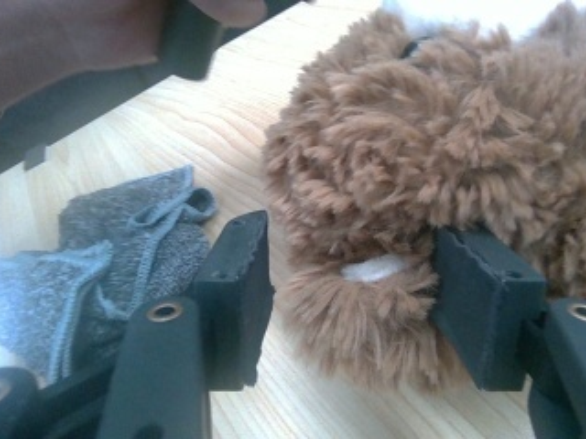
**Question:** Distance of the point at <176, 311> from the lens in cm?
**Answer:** 6.6 centimeters.

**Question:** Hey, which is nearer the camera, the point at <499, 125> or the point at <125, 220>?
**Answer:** The point at <499, 125>.

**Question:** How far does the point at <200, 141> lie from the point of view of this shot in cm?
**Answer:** 33.0 centimeters.

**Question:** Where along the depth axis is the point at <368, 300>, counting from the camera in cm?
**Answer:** 9.3 centimeters.

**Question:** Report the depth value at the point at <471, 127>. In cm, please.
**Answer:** 8.4 centimeters.

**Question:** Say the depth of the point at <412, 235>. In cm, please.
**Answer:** 9.3 centimeters.

